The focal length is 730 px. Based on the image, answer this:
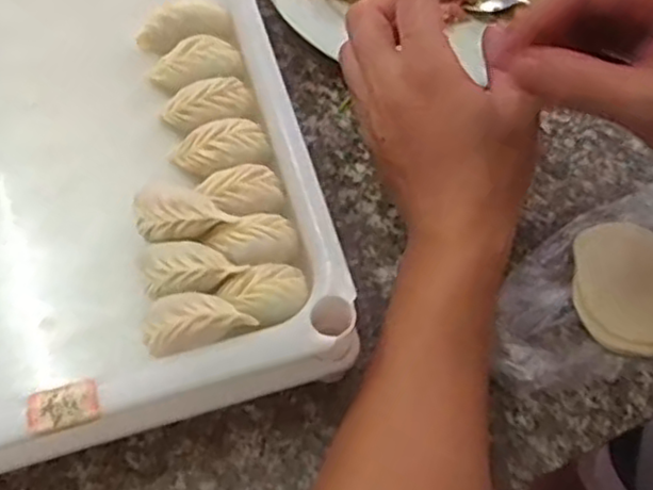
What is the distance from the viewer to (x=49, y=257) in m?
0.376

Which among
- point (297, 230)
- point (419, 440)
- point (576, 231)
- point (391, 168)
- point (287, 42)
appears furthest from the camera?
point (287, 42)

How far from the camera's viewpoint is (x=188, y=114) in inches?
15.23

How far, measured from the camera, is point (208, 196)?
36.1 cm

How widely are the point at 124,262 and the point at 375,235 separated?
14.8cm

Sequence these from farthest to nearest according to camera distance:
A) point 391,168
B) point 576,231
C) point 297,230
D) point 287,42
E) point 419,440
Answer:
point 287,42 > point 576,231 > point 391,168 > point 297,230 > point 419,440

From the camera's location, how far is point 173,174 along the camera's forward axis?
0.395m

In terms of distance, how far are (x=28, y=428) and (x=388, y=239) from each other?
22.2cm

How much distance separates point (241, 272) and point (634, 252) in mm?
240

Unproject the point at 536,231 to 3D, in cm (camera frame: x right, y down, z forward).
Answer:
(12.8, -0.8, 44.0)

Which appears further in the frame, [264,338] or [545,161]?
[545,161]

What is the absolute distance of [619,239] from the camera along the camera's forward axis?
1.418ft

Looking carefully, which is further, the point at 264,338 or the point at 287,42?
the point at 287,42

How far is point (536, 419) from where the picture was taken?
0.388m

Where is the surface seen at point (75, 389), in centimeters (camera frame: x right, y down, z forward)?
(-10.8, 6.2, 31.7)

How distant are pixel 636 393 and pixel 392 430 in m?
0.160

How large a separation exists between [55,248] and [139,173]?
2.29 inches

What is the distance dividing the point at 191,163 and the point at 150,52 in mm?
88

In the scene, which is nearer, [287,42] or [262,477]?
[262,477]

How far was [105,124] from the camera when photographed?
0.410 metres

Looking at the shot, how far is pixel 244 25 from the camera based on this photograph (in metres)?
0.409

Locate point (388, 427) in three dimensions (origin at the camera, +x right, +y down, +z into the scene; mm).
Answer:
(28, 82, 324)

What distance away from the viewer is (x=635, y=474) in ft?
1.882
